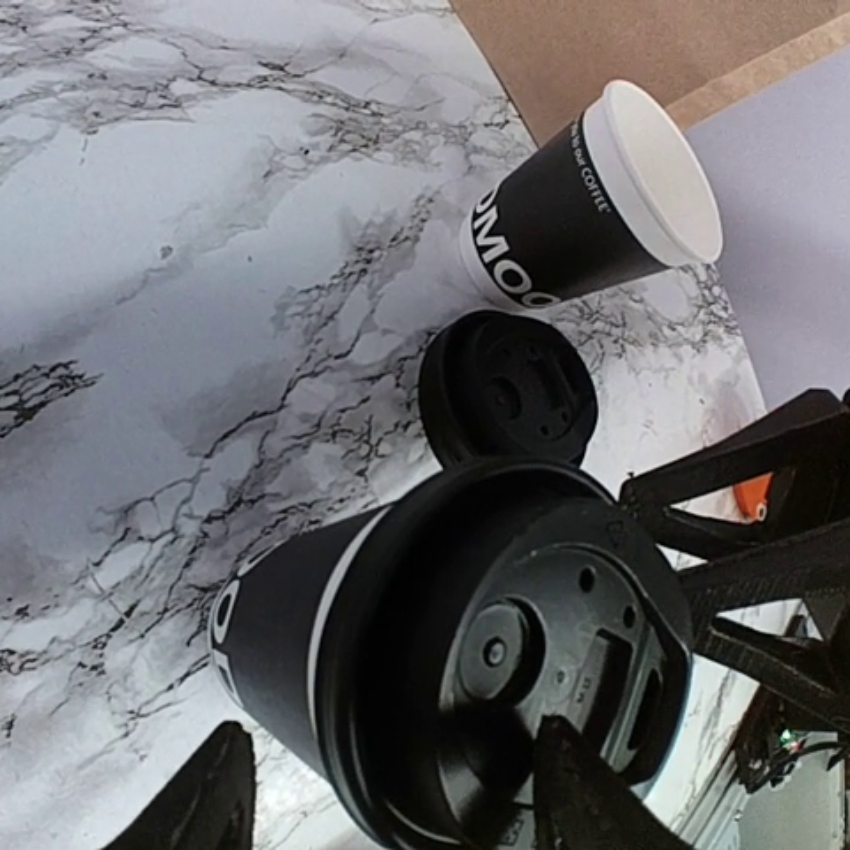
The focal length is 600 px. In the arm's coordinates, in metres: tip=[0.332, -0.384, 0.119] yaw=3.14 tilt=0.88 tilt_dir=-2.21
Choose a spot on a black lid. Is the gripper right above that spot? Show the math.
Black lid: at (507, 388)
Going straight down, the gripper lands at: (391, 747)
Gap right in the image ≈ 0.120 m
Gap up in the image ≈ 0.108 m
Image right, in the arm's axes = (cos(yaw), sin(yaw)) = (cos(3.14), sin(3.14)) = (-1.000, 0.002)
Image up, in the arm's axes = (-sin(yaw), cos(yaw)) = (-0.002, -1.000)
Move = gap right * image right + gap up * image up = 0.120 * (-1.000, 0.002) + 0.108 * (-0.002, -1.000) = (-0.120, -0.108) m
Target = tip + move = (0.332, -0.384) + (-0.120, -0.108) = (0.212, -0.492) m
Length of the move = sqrt((-0.120)^2 + (-0.108)^2) = 0.161 m
Lined up (within 0.02 m)? 0.161 >= 0.02, so no
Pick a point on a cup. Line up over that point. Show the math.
Cup: at (613, 204)
Going straight down, the gripper lands at: (391, 747)
Gap right in the image ≈ 0.121 m
Gap up in the image ≈ 0.167 m
Image right, in the arm's axes = (cos(yaw), sin(yaw)) = (cos(3.14), sin(3.14)) = (-1.000, 0.002)
Image up, in the arm's axes = (-sin(yaw), cos(yaw)) = (-0.002, -1.000)
Move = gap right * image right + gap up * image up = 0.121 * (-1.000, 0.002) + 0.167 * (-0.002, -1.000) = (-0.121, -0.167) m
Target = tip + move = (0.332, -0.384) + (-0.121, -0.167) = (0.211, -0.551) m
Length of the move = sqrt((-0.121)^2 + (-0.167)^2) = 0.206 m
Lined up already (within 0.02 m)? 0.206 >= 0.02, so no
